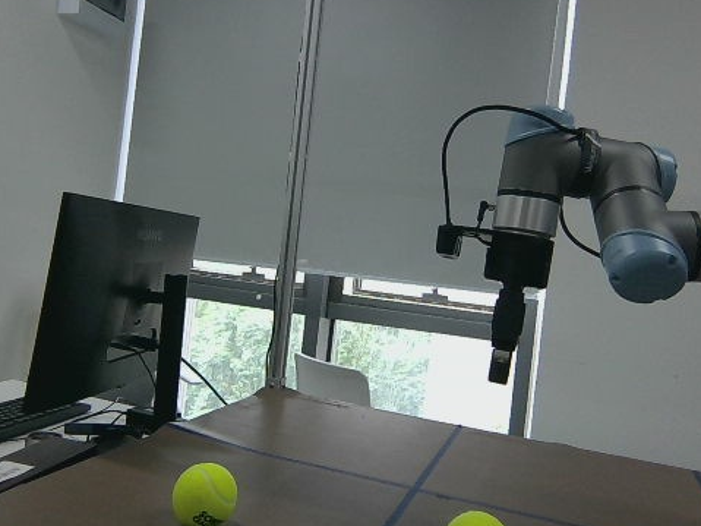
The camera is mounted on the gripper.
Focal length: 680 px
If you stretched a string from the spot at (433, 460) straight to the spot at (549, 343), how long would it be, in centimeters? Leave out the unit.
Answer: 140.7
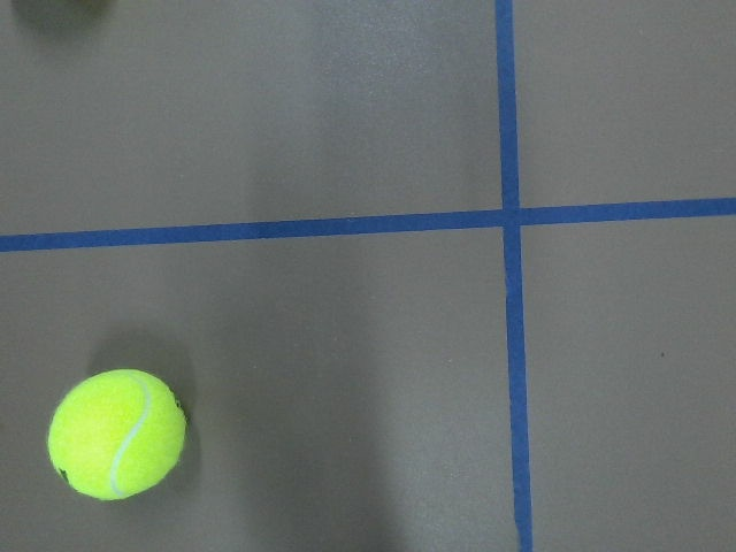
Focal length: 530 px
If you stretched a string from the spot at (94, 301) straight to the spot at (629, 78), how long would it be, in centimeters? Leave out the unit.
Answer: 35.1
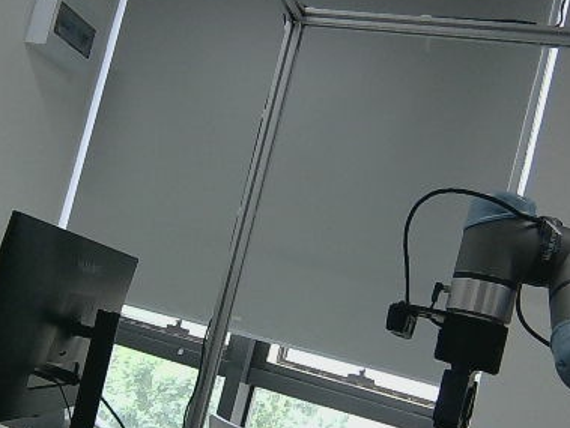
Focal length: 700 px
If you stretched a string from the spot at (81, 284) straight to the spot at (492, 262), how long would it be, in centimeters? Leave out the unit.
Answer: 70.8
